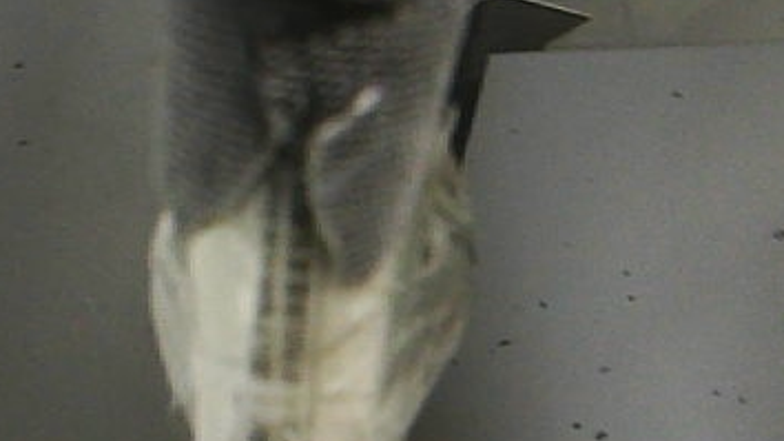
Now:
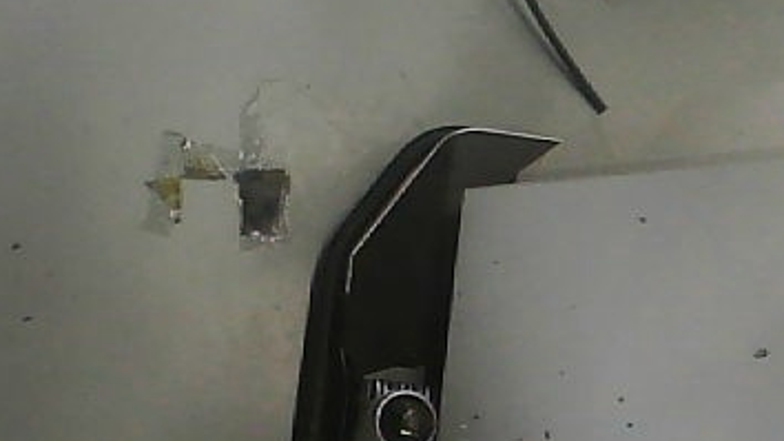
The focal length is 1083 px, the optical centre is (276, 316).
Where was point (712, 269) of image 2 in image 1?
[741, 147]
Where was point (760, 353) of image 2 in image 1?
[780, 233]
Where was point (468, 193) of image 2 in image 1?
[492, 58]
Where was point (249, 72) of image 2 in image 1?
out of view
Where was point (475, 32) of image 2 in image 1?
out of view
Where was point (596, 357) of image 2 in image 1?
[607, 229]
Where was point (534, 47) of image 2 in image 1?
out of view
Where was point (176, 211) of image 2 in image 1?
hidden
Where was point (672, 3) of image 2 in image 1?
out of view
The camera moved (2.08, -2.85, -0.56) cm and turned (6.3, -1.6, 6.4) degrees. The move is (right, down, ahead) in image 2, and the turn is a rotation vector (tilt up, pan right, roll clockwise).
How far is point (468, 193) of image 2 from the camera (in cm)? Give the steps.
Match in image 1: (492, 58)
Lens distortion: small
With the camera's turn undone = (492, 58) rotated by (-6.3, 1.6, -6.4) degrees = (496, 156)
Disparity in y = 156 - 193 = -37 px
Pixels from centre = 156 - 316 = -160 px
Depth = (focal length * move down - pixels from centre * move ahead) / disparity = (1083 * (-2.85) - (-160) * (-0.56)) / (-37) = (-3086.55 - 89.6) / (-37) = -3176.15 / (-37) = 85.8 cm
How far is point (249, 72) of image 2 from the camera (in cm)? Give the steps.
Match in image 1: out of view, so can't triangulate
Estimated depth ~ 104.0 cm
